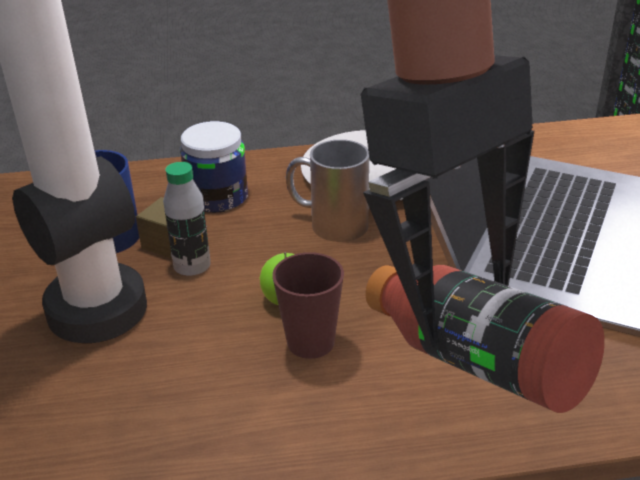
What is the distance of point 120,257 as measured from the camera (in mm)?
1038

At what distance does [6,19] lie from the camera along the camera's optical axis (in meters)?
0.722

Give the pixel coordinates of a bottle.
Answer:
[186,221]

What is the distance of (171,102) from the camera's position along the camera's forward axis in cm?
321.2

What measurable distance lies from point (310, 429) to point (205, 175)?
41.1 cm

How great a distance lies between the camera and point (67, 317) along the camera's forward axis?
2.924 feet

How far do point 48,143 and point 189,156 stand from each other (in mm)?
301

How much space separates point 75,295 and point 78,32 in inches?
127.54

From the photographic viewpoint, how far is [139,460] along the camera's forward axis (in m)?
0.774

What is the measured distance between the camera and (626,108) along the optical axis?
2.674 metres

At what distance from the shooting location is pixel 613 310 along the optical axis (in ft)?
3.004

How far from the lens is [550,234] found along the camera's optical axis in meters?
1.038

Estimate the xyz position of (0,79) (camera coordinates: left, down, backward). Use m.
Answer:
(1.330, -0.668, -3.428)

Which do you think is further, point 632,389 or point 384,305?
point 632,389

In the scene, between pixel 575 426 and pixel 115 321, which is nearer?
pixel 575 426

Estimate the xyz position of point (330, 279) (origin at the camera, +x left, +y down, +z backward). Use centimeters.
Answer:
(-1.1, 4.2, -87.8)

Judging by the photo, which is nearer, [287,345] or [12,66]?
[12,66]

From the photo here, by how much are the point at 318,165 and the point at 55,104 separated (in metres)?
0.339
